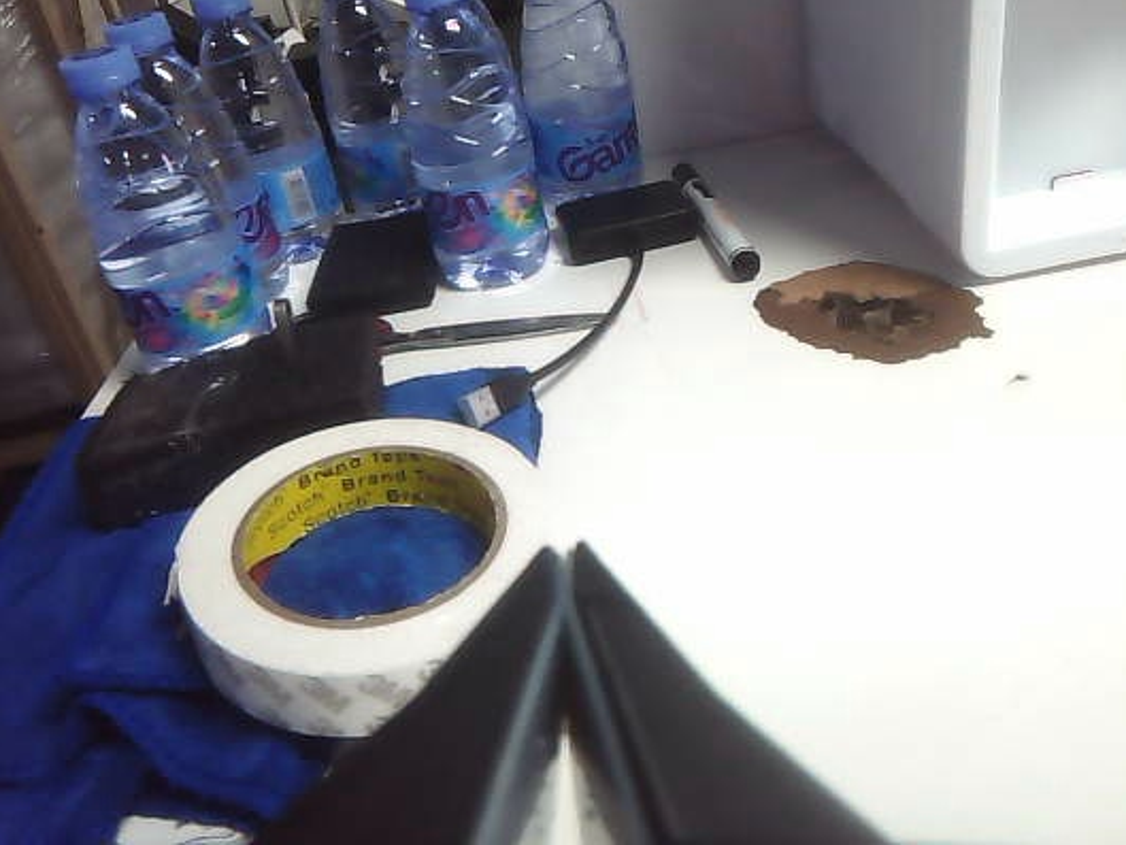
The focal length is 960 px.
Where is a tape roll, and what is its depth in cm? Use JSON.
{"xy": [318, 675], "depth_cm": 25.3}
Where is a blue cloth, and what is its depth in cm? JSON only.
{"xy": [62, 711], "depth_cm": 29.9}
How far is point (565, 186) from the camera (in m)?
0.586
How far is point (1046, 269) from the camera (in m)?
0.442
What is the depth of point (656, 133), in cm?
66.8
